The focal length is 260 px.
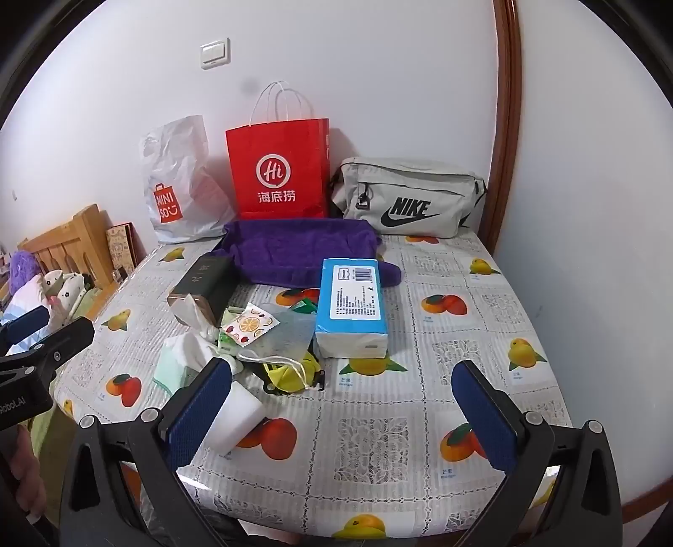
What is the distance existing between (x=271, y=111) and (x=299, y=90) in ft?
0.316

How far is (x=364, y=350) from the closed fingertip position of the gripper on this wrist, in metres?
0.206

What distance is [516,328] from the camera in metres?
0.369

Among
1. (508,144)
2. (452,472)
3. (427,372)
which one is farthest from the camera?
(508,144)

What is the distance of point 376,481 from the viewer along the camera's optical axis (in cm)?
20.8

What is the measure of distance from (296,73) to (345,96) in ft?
0.481

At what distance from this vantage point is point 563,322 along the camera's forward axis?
407 millimetres

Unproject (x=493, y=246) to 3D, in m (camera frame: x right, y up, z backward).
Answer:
(0.484, 0.125, -0.724)

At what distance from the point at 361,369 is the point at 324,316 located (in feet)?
0.280

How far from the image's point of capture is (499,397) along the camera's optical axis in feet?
0.237

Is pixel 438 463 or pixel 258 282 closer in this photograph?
pixel 438 463

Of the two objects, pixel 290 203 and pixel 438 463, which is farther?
pixel 290 203

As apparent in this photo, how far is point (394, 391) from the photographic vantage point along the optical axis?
298 mm

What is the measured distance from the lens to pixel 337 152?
2.079ft

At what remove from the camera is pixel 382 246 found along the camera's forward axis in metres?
0.574

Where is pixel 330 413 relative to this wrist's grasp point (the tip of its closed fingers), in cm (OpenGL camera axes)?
(-1.4, -11.2, -14.7)

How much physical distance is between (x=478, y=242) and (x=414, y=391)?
47.6 cm

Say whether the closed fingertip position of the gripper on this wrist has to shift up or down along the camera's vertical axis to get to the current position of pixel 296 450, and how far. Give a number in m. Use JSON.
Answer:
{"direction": "down", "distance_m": 0.142}

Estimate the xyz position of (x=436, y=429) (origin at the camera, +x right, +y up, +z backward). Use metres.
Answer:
(0.109, -0.165, -0.251)

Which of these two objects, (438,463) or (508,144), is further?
(508,144)

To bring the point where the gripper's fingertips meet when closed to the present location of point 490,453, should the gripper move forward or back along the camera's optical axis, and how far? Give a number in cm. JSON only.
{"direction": "back", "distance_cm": 6.6}

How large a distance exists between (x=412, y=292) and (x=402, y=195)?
0.244m

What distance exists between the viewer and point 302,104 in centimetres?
55.2

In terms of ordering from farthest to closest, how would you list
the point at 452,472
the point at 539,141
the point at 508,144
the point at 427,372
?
the point at 508,144
the point at 539,141
the point at 427,372
the point at 452,472

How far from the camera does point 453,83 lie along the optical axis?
48.8cm

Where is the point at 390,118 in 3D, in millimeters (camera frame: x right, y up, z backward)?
(127, 440, -571)

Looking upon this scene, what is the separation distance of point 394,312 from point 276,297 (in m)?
0.201
